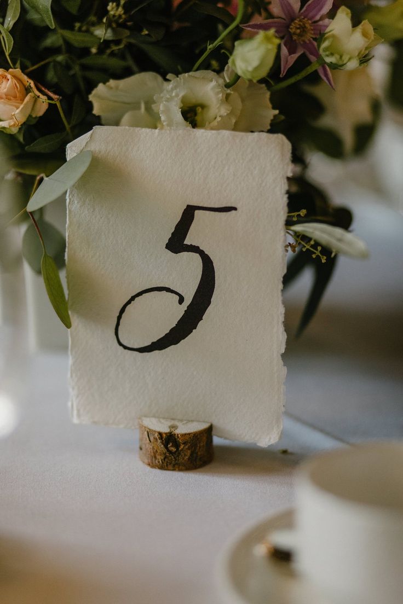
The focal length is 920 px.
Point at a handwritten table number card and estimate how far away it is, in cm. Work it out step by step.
Location: (178, 278)
Edge pixels: (176, 131), (183, 418)
Apparent span = sqrt((183 - 176)^2 + (418 - 131)^2) = 287 px
True span: about 14.5 cm
Depth = focal length * true span / apparent span = 920 * 14.5 / 287 = 46.5 cm
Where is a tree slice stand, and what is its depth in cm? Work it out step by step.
Location: (174, 443)
Edge pixels: (139, 440), (212, 447)
Apparent span = sqrt((212 - 139)^2 + (447 - 440)^2) = 73 px
True span: about 3.7 cm
Depth = focal length * true span / apparent span = 920 * 3.7 / 73 = 46.6 cm
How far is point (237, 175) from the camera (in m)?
0.45
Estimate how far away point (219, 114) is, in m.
0.45
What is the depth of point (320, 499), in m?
0.33
